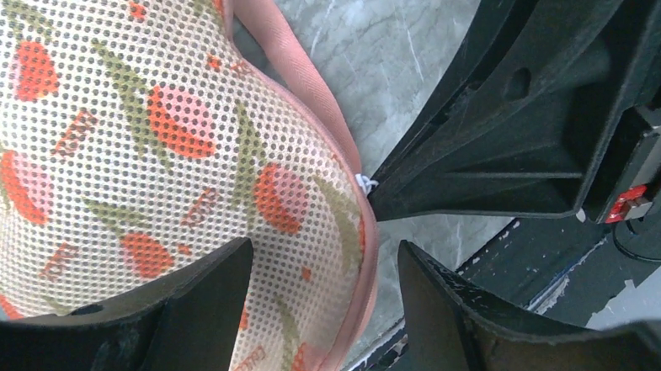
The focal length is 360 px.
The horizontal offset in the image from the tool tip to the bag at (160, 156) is 0.06 metres to the left.
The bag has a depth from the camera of 0.13 metres.
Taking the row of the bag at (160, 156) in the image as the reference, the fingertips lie below it.
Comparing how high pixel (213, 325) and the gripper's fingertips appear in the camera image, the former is lower.
